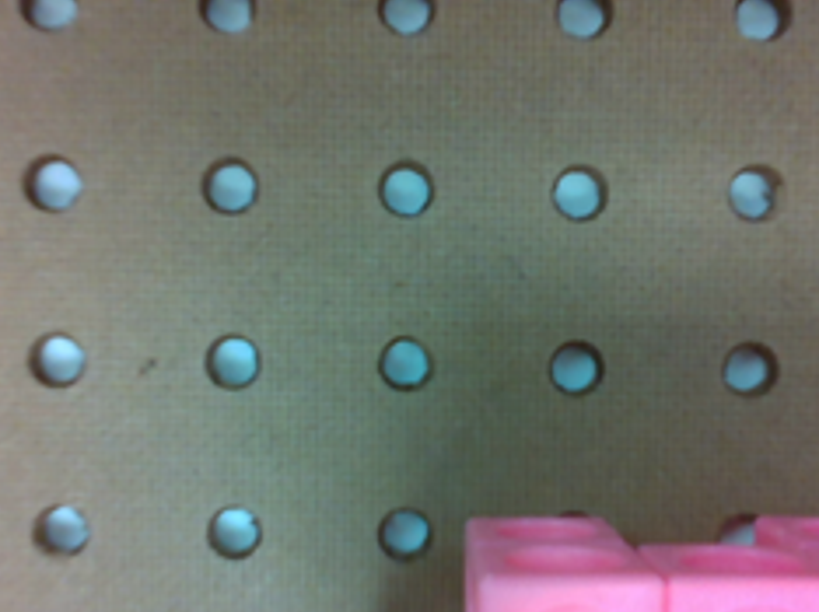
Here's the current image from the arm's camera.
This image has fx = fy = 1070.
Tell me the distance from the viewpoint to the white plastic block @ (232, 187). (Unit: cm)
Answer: ~15.7 centimeters
